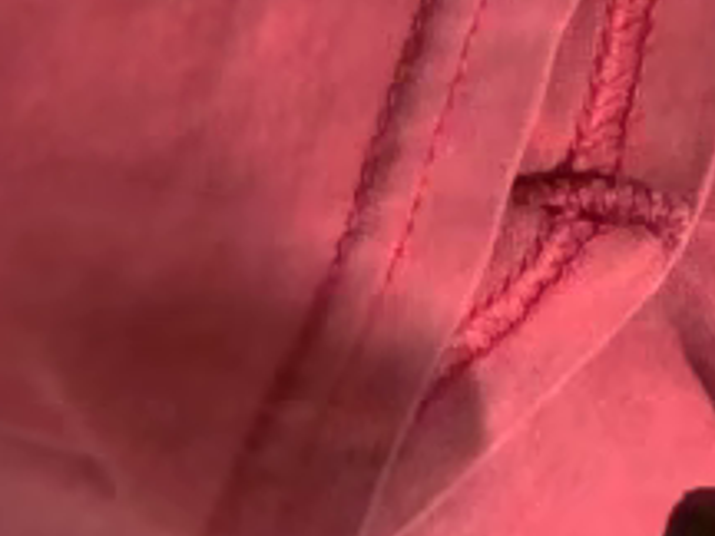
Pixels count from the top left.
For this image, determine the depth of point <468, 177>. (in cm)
12.1 cm.
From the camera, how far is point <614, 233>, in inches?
4.7 in.
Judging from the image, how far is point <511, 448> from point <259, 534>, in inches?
1.2 in.
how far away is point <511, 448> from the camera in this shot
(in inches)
5.2 in.
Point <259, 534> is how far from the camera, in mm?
132 mm.
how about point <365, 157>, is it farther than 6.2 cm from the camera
Yes.
